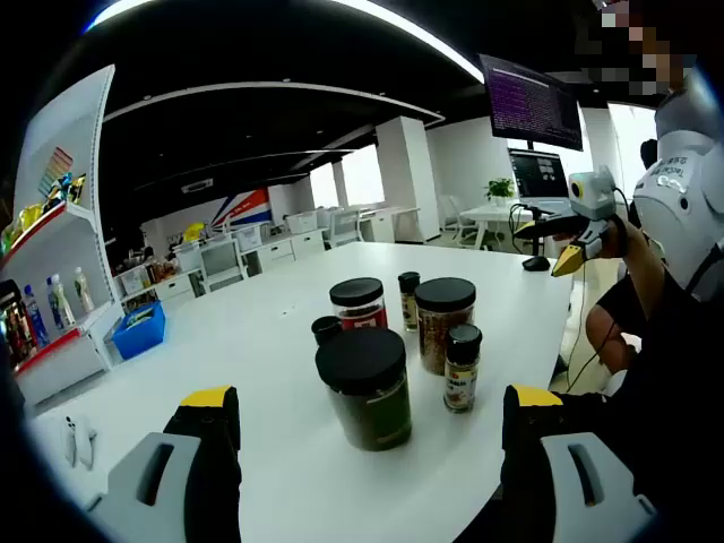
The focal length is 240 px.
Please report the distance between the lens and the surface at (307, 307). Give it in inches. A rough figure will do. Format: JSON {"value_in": 25}
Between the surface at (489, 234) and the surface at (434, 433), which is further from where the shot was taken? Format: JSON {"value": "surface at (489, 234)"}
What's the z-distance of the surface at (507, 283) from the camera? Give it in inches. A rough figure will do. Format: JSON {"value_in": 22}
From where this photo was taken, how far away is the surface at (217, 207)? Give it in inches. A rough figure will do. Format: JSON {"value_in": 227}
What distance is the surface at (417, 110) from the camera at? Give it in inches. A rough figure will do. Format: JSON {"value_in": 143}
